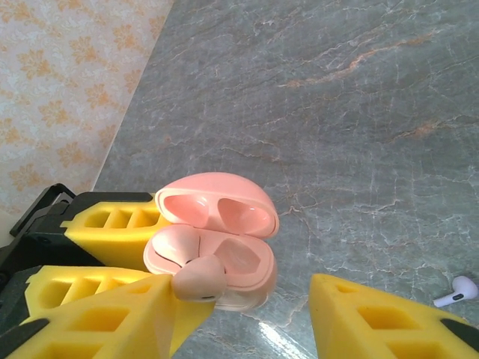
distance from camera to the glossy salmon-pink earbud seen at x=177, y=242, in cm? 9.9
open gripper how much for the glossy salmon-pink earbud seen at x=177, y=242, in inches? 0.6
